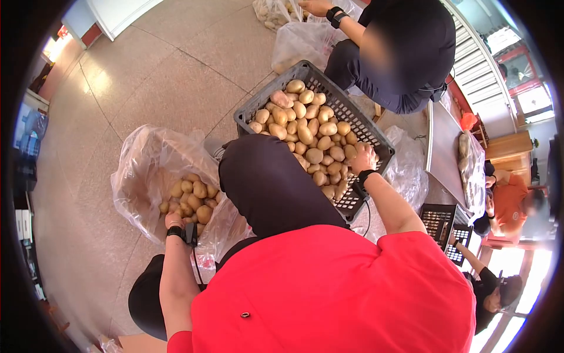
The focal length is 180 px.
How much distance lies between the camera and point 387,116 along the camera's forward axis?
3.097ft

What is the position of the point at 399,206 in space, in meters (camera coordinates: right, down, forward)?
(0.265, 0.061, 0.360)

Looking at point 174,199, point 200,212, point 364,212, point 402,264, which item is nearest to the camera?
point 402,264

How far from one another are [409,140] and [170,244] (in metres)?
1.142

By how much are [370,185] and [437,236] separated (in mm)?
721

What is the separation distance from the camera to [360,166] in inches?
21.05

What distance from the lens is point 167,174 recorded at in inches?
25.00

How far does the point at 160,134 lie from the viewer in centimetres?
48.8

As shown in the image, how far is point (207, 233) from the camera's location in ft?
1.680

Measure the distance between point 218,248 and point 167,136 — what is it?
0.417 m

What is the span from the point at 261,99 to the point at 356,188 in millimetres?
414

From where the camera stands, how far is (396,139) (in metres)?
0.827

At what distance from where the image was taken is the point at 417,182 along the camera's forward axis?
829mm

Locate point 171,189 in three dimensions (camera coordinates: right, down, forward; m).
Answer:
(-0.475, 0.039, 0.642)

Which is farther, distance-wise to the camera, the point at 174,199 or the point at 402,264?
the point at 174,199

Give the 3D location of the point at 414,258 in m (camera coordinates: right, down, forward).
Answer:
(0.174, 0.106, 0.183)

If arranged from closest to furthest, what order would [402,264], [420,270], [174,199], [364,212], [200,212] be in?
[420,270] < [402,264] < [200,212] < [174,199] < [364,212]

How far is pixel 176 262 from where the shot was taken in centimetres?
33.2

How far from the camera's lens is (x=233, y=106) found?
0.748 m

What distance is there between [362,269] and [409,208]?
0.253 metres

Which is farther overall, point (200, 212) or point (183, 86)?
point (183, 86)

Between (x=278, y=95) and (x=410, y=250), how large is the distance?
55.5 centimetres
